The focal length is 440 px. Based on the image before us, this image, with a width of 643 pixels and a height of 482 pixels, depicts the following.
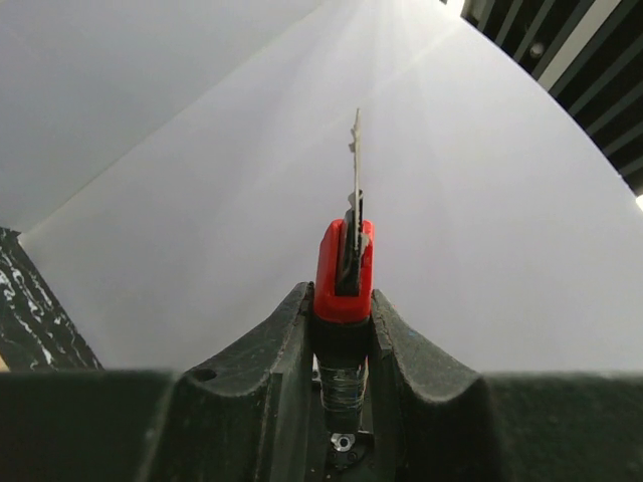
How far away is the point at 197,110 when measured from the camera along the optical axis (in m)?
0.92

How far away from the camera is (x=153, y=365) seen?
0.83 m

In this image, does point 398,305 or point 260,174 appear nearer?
point 398,305

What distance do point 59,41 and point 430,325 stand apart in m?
0.74

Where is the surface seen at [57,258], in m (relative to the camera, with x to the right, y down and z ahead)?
(-0.525, 0.035, 0.892)

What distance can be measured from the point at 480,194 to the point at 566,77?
2.76m

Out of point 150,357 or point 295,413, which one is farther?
point 150,357

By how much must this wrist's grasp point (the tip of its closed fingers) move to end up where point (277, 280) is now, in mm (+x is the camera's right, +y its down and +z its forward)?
(-88, 56, 685)

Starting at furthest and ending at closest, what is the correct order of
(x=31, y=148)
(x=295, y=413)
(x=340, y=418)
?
(x=31, y=148) > (x=340, y=418) > (x=295, y=413)

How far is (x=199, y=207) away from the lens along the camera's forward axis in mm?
881

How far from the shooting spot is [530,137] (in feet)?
2.74

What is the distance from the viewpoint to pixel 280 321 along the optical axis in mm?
110

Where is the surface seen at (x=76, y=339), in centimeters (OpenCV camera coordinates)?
(-43.9, 17.8, 80.0)

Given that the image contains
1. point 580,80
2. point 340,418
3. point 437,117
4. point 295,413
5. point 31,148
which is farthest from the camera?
point 580,80

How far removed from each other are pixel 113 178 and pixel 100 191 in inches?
1.40

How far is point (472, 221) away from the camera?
814 millimetres

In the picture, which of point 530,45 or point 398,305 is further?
point 530,45

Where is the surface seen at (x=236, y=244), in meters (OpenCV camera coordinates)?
(-0.164, 0.007, 0.857)

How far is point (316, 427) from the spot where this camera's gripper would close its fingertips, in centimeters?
16.8

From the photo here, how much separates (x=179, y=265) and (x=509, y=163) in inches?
26.57

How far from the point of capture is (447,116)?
2.825ft

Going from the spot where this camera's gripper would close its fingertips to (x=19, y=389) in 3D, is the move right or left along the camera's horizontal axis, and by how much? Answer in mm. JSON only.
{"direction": "left", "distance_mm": 30}

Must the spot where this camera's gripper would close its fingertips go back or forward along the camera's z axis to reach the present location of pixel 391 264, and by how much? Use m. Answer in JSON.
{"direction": "forward", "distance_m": 0.663}

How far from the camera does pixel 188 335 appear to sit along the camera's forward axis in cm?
83.0

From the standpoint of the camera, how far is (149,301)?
0.85 metres

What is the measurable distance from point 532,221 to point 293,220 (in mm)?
458

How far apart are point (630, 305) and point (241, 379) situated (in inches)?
35.38
